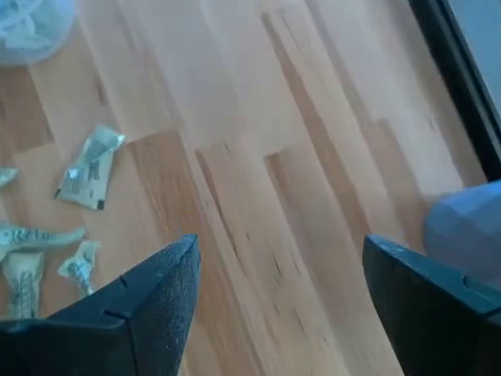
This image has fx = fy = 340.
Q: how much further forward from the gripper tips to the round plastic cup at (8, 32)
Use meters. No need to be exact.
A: 0.13 metres along the approach axis.
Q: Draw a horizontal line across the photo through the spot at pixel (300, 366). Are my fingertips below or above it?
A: The fingertips appear above the spot at pixel (300, 366) in the photo.
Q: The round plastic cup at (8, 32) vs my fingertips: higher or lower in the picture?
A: The round plastic cup at (8, 32) is higher in the picture.
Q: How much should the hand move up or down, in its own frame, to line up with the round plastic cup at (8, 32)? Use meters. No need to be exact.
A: Moving 0.07 metres up aligns it.
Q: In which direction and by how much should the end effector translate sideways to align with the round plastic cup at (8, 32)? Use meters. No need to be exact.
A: That's 0.16 metres left.
